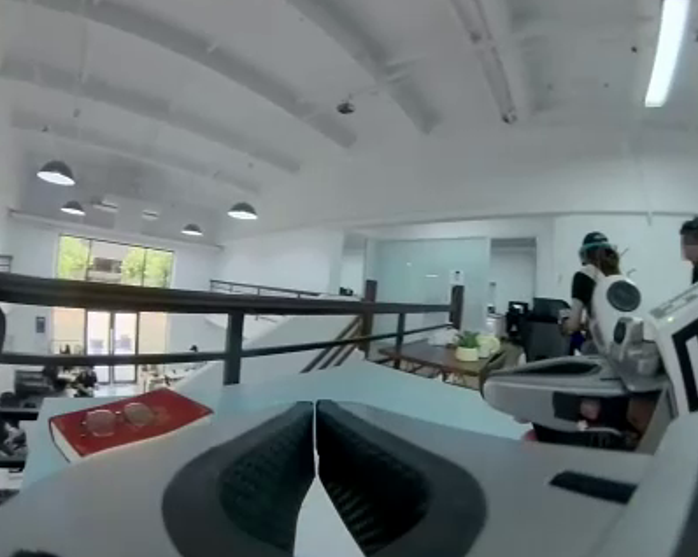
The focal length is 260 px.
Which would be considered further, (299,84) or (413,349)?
(299,84)

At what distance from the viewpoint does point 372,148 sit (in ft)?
14.956

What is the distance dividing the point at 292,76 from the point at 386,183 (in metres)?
2.226

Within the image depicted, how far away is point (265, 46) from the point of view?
7.983ft

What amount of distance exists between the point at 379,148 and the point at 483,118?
1.802 metres

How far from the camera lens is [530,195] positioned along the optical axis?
9.950 feet

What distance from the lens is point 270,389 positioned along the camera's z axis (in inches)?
30.22

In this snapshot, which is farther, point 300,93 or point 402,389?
point 300,93

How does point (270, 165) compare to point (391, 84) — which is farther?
point (270, 165)

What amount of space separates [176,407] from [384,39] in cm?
349.4

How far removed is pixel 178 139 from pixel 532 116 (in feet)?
18.993

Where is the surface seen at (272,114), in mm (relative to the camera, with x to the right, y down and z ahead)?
(-1184, -2688, 3763)

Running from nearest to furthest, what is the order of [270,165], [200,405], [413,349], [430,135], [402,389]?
[200,405], [402,389], [413,349], [430,135], [270,165]

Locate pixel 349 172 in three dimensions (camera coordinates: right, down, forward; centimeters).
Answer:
(4.2, -201.3, 481.3)

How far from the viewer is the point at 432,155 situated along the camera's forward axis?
3895mm

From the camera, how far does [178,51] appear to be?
2.101m

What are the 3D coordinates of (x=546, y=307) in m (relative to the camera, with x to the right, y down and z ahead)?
(1.449, 0.209, 1.735)

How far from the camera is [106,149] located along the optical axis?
3432 millimetres

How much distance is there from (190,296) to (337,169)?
15.608 ft

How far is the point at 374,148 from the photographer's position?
14.869ft

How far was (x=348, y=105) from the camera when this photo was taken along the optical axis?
2.448m

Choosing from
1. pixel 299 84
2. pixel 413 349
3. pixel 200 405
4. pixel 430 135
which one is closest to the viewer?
pixel 200 405

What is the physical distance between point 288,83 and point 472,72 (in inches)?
94.26
